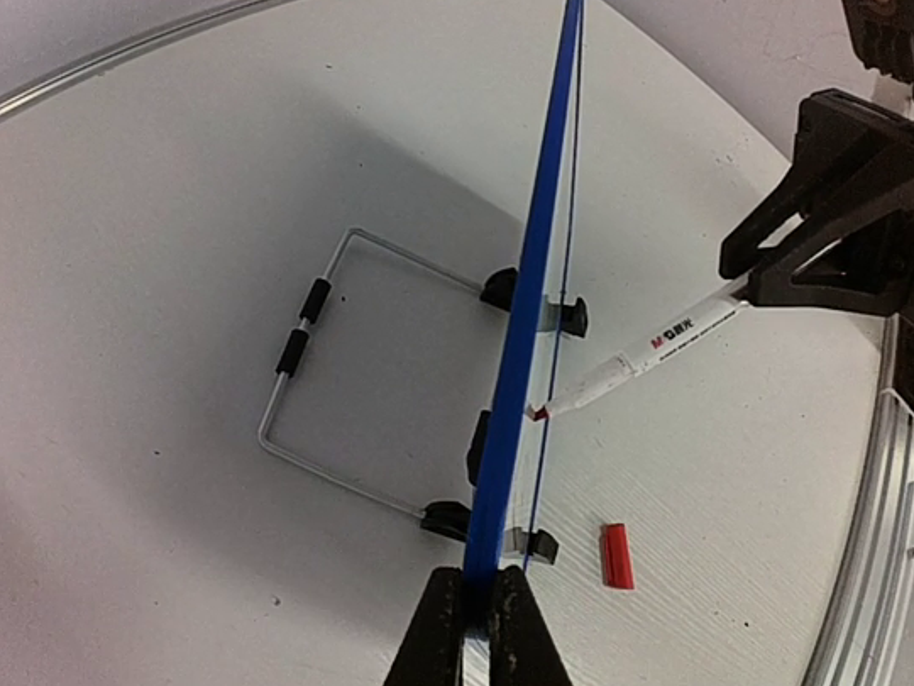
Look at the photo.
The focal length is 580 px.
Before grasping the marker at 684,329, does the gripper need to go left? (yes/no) no
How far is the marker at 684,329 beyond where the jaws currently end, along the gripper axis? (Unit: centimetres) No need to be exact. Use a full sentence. Only counting the approach direction, the marker at 684,329 is forward of the fingertip plane by 9 centimetres.
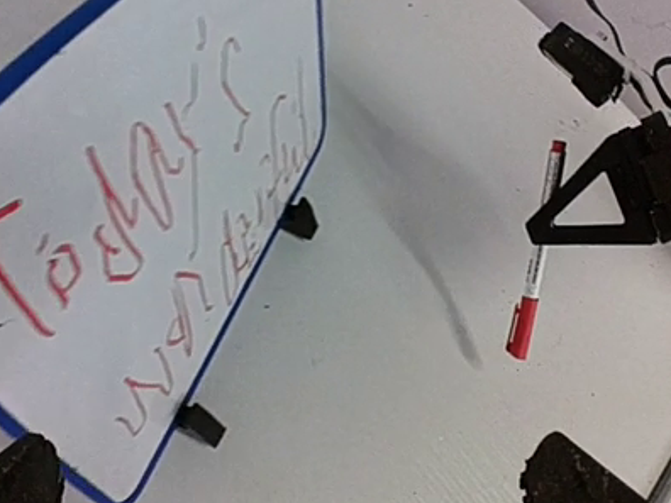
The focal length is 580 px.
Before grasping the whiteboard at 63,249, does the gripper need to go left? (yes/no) yes
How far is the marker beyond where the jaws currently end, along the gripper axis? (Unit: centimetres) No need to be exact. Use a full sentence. Only counting the approach direction, the marker is forward of the fingertip plane by 24 centimetres.
